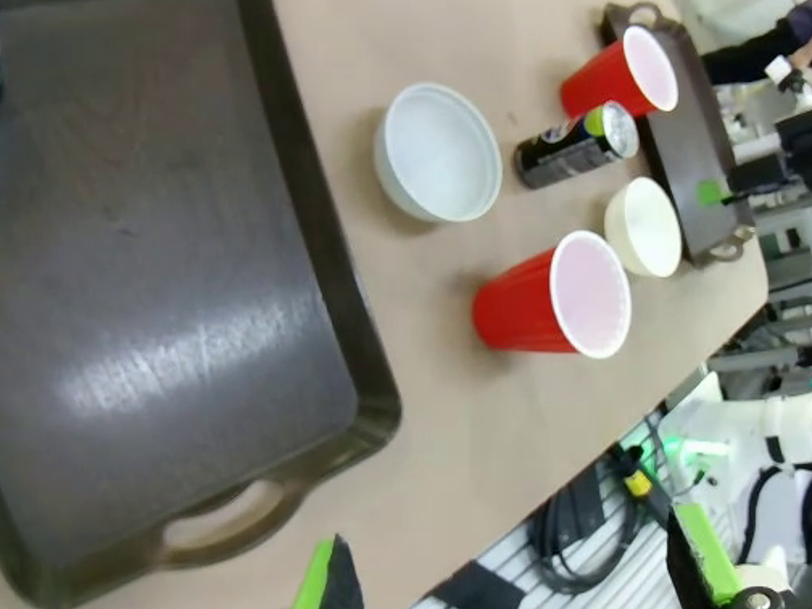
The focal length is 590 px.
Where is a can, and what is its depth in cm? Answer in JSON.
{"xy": [575, 147], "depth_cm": 49.9}
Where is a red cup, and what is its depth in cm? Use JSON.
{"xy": [630, 73], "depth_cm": 55.1}
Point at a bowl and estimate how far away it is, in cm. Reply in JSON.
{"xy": [437, 150], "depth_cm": 47.8}
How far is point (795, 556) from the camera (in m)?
2.126
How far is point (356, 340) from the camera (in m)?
0.399
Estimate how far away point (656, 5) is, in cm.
80.4
